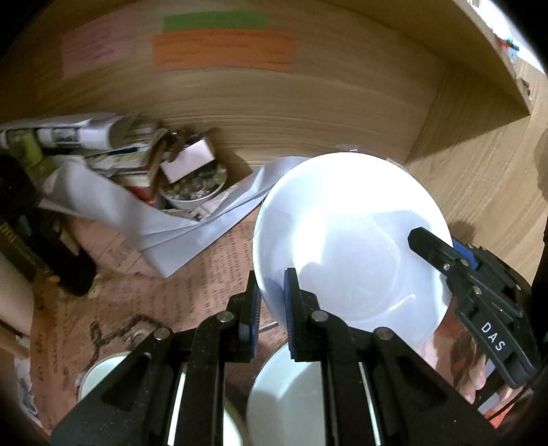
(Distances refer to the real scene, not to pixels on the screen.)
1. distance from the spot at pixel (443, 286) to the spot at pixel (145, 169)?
Roughly 12.7 inches
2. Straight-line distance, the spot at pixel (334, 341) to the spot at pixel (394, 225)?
Roughly 5.0 inches
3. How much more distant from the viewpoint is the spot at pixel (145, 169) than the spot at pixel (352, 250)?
Roughly 2.6 inches
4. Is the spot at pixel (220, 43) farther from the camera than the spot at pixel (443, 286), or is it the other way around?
The spot at pixel (220, 43)
